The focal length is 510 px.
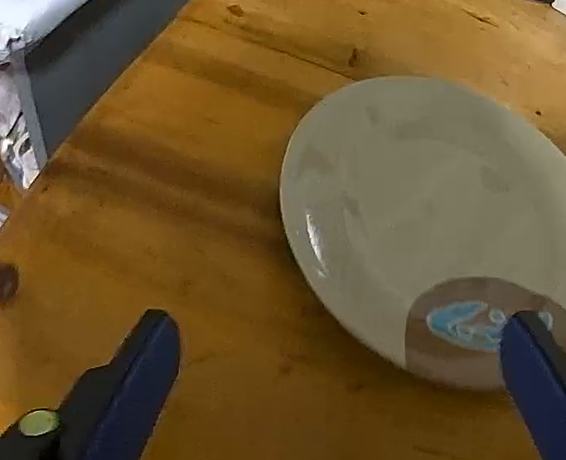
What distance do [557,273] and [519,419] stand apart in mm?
64

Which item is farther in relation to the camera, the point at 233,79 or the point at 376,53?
the point at 376,53

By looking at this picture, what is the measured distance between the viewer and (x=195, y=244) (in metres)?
0.19

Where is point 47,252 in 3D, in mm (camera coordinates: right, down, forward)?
(-87, 10, 173)

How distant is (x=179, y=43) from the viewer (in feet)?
0.80

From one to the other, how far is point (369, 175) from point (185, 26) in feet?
0.43

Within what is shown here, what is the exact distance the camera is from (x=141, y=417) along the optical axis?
0.09 m

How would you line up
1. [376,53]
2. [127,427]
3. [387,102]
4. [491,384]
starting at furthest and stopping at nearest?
[376,53]
[387,102]
[491,384]
[127,427]

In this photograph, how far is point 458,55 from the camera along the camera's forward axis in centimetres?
28.2

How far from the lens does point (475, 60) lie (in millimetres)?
283

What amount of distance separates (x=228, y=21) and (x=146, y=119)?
85 mm

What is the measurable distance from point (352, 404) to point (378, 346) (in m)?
0.03

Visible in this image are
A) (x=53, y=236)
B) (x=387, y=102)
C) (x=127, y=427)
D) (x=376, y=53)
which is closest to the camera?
(x=127, y=427)

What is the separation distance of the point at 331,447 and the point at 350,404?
0.02m

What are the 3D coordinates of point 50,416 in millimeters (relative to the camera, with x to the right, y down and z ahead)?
(-40, 32, 77)

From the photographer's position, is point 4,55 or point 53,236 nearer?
point 53,236

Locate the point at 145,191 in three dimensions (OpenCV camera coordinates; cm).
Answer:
(-5.4, -1.5, 19.5)

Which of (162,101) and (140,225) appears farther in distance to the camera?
(162,101)

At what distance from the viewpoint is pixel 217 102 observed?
226 mm

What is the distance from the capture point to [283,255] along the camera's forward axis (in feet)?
0.62

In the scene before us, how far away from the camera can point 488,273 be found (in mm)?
190

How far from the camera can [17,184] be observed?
49.0cm

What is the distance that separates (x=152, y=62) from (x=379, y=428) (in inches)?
7.48
